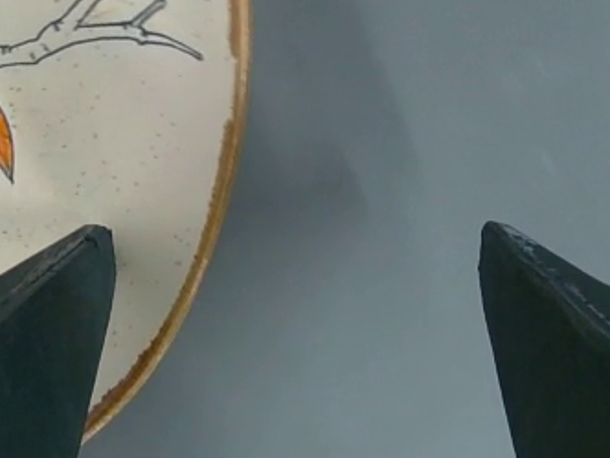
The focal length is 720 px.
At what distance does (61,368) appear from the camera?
119 millimetres

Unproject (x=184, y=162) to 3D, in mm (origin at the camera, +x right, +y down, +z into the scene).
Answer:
(-25, -14, 146)

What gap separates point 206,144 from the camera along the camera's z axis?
0.144 meters

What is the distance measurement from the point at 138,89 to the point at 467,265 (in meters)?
0.097

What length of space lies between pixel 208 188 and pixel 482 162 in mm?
73

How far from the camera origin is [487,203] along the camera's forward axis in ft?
0.606

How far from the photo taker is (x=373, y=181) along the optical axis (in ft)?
0.577

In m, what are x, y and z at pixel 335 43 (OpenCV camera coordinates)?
(0.007, -0.043, 0.162)

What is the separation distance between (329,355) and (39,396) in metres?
0.092

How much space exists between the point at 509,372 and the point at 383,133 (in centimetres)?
6.6

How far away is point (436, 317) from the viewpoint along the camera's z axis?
0.192m

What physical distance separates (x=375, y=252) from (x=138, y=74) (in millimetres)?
75

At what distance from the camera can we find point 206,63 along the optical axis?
140mm

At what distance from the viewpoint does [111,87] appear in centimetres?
14.1

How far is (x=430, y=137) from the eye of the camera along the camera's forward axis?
0.175 m

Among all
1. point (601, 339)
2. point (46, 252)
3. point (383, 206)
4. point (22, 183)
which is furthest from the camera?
point (383, 206)

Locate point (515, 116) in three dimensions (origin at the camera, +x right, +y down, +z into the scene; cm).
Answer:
(5.3, -2.8, 17.9)

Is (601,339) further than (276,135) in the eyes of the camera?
No

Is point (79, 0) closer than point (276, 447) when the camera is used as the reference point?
Yes

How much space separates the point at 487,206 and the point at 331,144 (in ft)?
0.149

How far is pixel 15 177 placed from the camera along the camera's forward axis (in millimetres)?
146

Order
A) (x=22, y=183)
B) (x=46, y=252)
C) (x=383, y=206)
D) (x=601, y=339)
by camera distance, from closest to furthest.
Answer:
(x=601, y=339) < (x=46, y=252) < (x=22, y=183) < (x=383, y=206)

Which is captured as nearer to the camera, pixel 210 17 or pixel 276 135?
pixel 210 17
